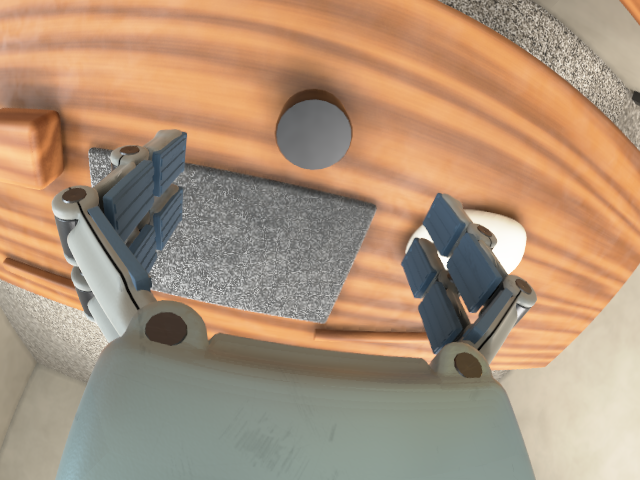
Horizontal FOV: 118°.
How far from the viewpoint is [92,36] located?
8.71 inches

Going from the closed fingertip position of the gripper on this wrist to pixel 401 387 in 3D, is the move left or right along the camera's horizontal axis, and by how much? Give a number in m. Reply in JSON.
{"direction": "right", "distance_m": 0.021}

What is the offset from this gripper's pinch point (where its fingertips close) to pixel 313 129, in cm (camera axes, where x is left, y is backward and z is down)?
(-0.1, -11.2, -7.9)

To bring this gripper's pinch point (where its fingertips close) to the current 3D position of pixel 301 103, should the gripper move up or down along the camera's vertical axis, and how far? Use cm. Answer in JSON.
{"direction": "up", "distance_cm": 9.7}

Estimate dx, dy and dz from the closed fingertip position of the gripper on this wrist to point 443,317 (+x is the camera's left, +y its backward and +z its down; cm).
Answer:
(-5.8, 2.7, 5.0)

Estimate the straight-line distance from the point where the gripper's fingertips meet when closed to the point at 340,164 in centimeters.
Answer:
19.8

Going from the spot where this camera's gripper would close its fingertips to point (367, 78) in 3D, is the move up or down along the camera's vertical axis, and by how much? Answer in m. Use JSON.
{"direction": "up", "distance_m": 0.142}

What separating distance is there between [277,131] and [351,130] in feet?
0.213

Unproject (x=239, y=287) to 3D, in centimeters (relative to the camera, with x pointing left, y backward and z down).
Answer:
(11.3, -42.3, 6.6)

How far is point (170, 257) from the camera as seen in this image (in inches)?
15.28

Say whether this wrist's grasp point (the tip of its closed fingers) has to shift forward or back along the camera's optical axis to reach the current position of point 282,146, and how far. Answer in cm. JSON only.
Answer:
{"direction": "forward", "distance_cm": 12.0}

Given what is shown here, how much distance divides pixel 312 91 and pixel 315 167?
0.241ft

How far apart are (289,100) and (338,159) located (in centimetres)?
7.3

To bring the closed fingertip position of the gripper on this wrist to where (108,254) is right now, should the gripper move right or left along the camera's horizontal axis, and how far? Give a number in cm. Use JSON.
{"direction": "left", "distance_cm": 4.1}

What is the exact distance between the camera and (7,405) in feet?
5.137

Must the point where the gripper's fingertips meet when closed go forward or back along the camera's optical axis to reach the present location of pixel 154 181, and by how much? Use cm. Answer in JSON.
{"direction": "back", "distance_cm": 4.0}

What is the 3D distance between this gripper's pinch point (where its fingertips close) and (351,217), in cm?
21.7

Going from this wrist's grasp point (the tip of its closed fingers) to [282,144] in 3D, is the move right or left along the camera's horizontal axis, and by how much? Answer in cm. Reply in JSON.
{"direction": "left", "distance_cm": 2.7}

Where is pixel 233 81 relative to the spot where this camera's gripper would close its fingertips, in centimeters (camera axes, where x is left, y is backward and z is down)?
(7.9, -12.6, -14.0)

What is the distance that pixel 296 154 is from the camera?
0.895 ft
